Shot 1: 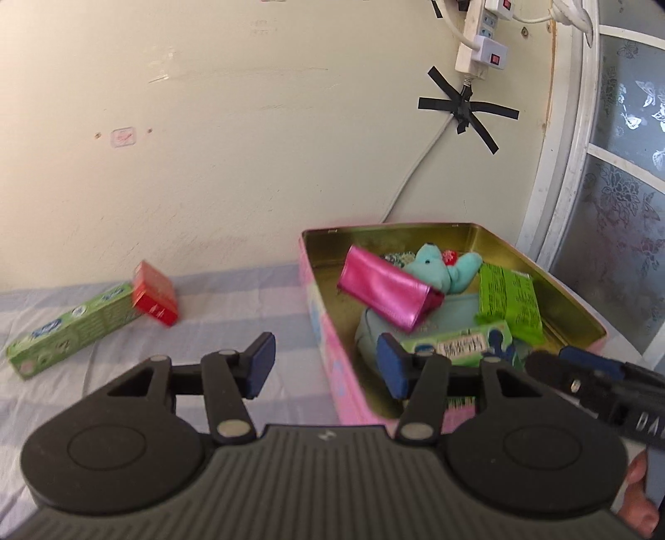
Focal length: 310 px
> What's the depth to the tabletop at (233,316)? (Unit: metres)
0.360 m
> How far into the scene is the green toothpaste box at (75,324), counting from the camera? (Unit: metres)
0.269 m
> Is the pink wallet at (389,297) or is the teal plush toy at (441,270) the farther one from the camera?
the teal plush toy
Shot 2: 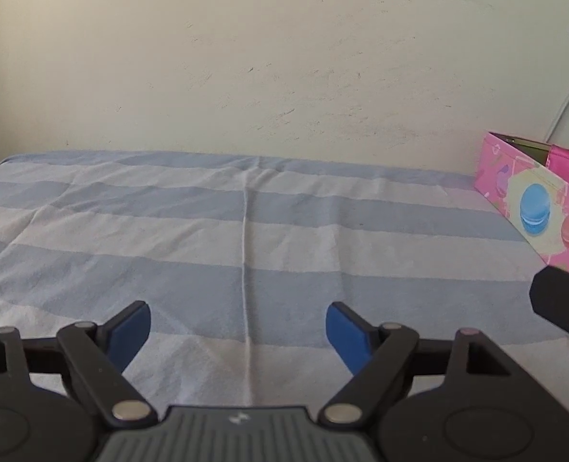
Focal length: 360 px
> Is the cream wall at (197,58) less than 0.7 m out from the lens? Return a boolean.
true
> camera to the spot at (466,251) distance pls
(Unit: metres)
0.262 m
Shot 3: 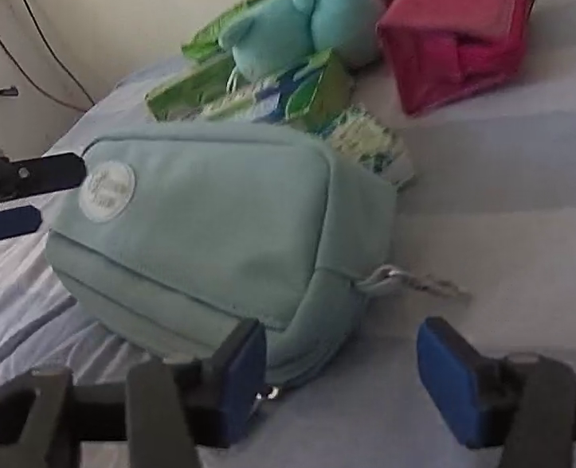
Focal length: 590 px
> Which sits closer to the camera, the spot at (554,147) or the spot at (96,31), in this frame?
the spot at (554,147)
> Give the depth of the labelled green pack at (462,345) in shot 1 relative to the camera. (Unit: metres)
0.248 m
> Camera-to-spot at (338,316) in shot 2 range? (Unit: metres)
0.126 m
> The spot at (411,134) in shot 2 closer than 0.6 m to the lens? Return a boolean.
true
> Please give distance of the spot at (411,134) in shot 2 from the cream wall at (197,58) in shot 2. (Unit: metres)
0.278 m
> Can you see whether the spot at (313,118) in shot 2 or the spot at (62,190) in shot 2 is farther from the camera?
the spot at (313,118) in shot 2
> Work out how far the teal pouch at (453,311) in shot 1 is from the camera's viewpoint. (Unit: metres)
0.318 m
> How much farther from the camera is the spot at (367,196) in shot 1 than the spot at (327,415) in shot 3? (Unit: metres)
0.247 m
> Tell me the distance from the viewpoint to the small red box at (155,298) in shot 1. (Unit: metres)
0.314 m
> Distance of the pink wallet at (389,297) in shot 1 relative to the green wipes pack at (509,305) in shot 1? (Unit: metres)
0.137 m
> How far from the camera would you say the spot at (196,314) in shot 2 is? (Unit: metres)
0.188 m
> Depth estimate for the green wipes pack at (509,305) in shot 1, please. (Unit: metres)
0.291 m
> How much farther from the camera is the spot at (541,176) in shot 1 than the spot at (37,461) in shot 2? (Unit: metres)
0.489 m
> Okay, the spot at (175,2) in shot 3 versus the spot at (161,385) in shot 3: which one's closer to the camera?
the spot at (161,385) in shot 3
